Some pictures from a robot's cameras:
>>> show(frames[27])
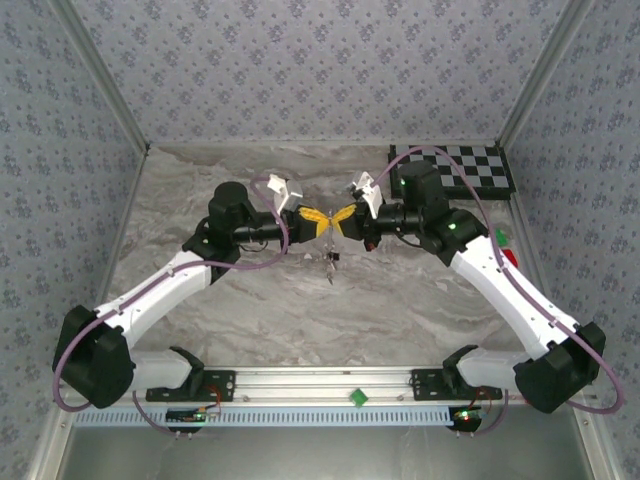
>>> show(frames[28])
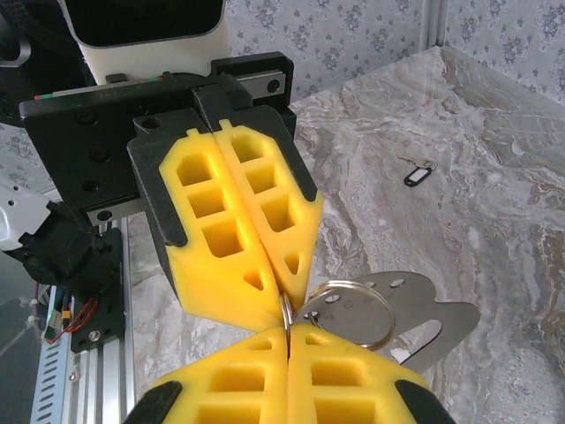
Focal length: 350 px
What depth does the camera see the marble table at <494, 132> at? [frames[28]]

That's 0.536m.

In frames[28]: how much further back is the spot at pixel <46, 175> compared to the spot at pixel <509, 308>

Close to 0.327m.

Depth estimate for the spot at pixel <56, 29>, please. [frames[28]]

The spot at pixel <56, 29> sits about 0.175m away.

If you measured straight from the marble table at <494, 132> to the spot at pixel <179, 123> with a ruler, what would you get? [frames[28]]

Roughly 0.567m.

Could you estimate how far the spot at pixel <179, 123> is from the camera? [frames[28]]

Roughly 0.114m.

